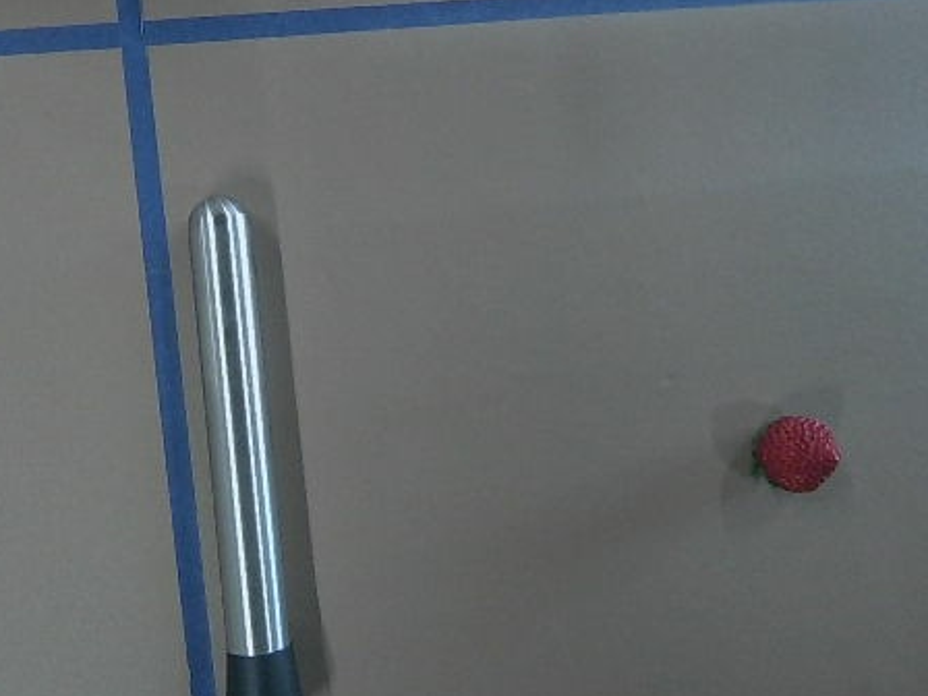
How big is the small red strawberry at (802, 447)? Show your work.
True size ≈ 3.1 cm
Edges: (770, 480), (824, 425)
Size in the image = √((824 − 770)² + (480 − 425)²) = 77 px
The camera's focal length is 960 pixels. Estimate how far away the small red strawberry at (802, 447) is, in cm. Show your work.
Depth = focal length × true size ÷ size in the image = 960 × 3.1 ÷ 77 = 38.6 cm
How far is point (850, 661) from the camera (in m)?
0.418
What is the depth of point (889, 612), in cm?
42.1
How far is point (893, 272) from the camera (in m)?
0.419
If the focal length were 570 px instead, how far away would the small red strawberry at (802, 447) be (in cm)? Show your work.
Depth = focal length × true size ÷ size in the image = 570 × 3.1 ÷ 77 = 22.9 cm
